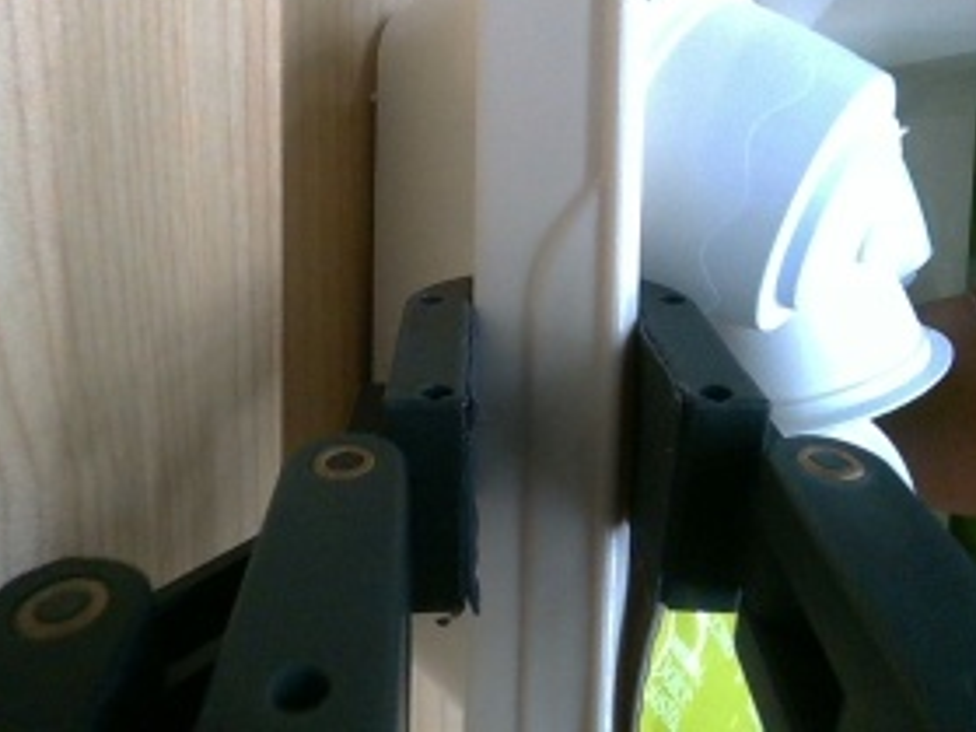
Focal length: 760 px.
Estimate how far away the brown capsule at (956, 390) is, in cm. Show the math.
Real size ≈ 5.2 cm
Endpoints: (956, 295), (956, 513)
Size in the image = 513 - 295 = 218 px
Distance = focal length × real size / size in the image = 760 × 5.2 / 218 = 18.1 cm
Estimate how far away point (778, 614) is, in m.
0.069
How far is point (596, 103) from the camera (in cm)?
8.1
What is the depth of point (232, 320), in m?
0.108
